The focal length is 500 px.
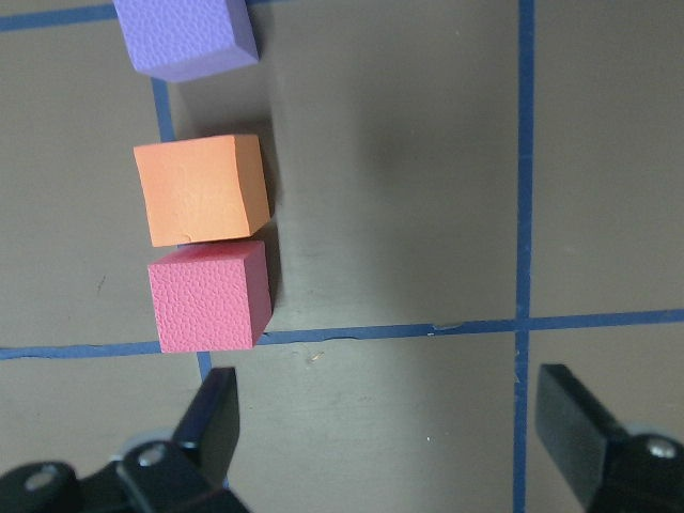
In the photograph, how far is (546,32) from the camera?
12.44 inches

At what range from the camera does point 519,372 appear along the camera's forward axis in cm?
37.7

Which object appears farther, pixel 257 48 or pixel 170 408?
pixel 170 408

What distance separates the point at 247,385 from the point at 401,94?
245 mm

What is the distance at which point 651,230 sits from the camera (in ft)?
1.127

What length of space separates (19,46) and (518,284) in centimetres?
38.2

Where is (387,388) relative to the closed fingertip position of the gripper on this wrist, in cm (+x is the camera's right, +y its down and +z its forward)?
(1.7, 6.5, 22.7)

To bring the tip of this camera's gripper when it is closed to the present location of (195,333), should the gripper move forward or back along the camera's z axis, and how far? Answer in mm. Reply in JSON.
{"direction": "forward", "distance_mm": 161}

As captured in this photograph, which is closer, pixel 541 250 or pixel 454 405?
pixel 541 250

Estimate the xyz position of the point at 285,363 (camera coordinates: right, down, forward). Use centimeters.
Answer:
(-5.0, 8.4, 38.5)

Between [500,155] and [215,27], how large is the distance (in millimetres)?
195

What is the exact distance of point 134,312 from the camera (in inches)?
15.03

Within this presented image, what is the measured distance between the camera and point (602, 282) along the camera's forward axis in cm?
35.5

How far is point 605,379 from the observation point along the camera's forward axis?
0.374m

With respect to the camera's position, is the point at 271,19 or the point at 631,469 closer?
the point at 631,469

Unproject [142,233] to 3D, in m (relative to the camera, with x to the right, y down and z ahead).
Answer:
(-0.152, -0.015, 0.366)

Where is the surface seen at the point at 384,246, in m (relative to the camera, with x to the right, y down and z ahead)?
(0.024, -0.006, 0.358)

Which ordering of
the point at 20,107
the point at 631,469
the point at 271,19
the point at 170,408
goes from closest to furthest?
the point at 631,469 → the point at 271,19 → the point at 20,107 → the point at 170,408

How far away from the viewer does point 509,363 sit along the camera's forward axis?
14.78 inches

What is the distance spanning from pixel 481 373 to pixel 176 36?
0.303 metres

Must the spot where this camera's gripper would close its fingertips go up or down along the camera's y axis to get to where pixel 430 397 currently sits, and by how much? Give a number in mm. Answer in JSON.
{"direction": "down", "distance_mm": 71}

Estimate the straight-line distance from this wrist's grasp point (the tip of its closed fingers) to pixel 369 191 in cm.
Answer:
20.7

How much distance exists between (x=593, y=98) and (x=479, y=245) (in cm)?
12.0

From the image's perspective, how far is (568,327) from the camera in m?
0.366

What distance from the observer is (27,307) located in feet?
1.263

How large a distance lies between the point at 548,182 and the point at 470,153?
57 mm

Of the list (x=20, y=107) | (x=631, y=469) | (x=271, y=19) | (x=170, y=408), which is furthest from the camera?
(x=170, y=408)
